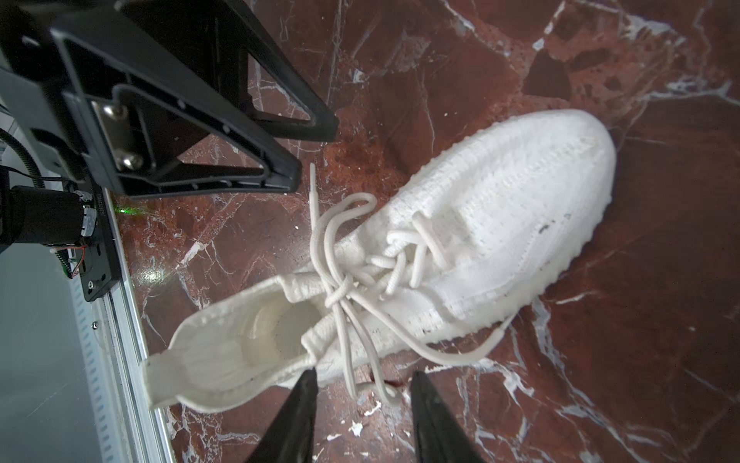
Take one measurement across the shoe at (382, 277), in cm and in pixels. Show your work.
Real size ≈ 21.2 cm
Opposite edges: (180, 324), (594, 228)
Size in the image = √((594 − 180)² + (324 − 228)²) = 425 px
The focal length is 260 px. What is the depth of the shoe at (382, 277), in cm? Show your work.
Depth = focal length × real size / size in the image = 260 × 21.2 / 425 = 13.0 cm
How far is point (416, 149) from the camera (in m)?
0.18
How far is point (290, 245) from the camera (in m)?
0.23
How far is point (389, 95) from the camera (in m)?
0.20
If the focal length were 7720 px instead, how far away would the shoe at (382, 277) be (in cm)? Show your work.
Depth = focal length × real size / size in the image = 7720 × 21.2 / 425 = 385.1 cm
